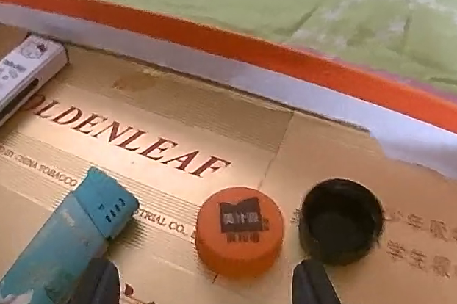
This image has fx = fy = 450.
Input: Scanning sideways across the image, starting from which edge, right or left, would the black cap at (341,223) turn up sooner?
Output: right
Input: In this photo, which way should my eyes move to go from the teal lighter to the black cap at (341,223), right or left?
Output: right
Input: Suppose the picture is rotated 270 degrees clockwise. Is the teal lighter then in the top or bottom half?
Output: bottom
